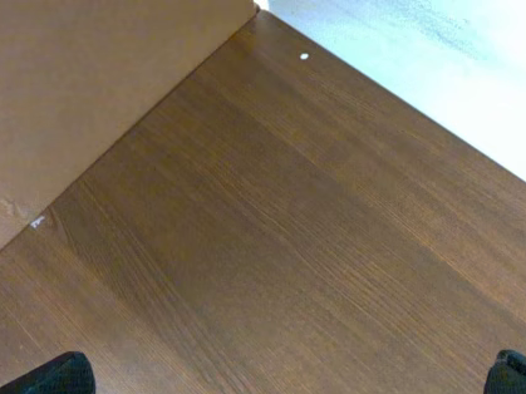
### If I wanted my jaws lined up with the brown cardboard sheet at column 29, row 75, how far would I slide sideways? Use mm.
That's 260mm left.

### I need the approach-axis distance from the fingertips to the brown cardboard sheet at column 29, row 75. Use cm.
Approximately 34.4cm.

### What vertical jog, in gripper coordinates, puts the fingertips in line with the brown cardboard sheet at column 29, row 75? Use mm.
Go 32mm up.

